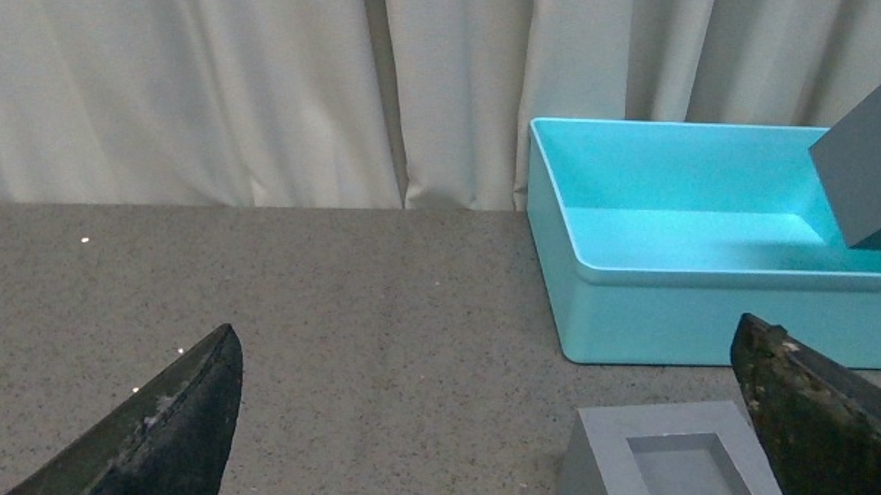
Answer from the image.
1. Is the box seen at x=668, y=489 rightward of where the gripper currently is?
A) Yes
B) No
A
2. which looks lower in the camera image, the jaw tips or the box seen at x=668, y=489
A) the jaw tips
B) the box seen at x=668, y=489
B
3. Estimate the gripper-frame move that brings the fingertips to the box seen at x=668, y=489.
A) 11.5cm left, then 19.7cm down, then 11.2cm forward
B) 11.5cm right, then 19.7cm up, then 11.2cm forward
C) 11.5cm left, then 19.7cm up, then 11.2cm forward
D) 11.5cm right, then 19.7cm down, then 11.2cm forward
D
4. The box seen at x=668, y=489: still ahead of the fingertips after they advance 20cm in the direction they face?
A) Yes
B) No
B
